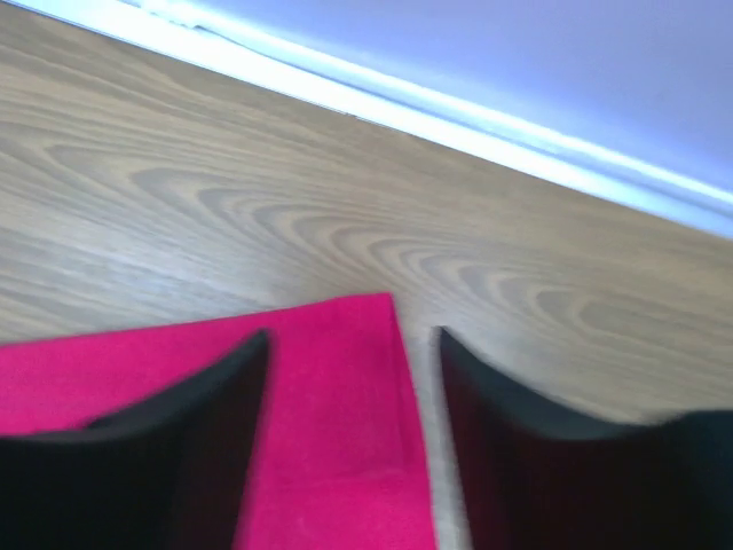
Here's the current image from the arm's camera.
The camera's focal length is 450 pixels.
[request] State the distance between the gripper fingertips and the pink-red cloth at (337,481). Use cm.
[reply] 10.8 centimeters
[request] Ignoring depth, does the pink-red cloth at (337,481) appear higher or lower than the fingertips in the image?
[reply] lower
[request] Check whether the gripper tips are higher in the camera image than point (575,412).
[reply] yes
